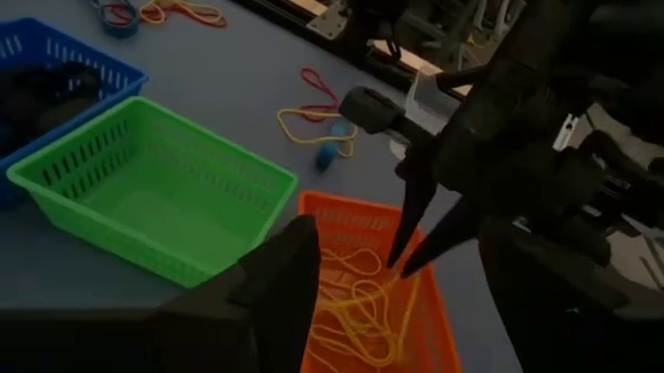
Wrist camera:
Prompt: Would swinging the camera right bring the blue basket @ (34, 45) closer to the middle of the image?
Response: no

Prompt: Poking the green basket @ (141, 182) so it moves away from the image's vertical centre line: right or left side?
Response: right

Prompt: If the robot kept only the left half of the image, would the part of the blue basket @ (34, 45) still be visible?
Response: yes

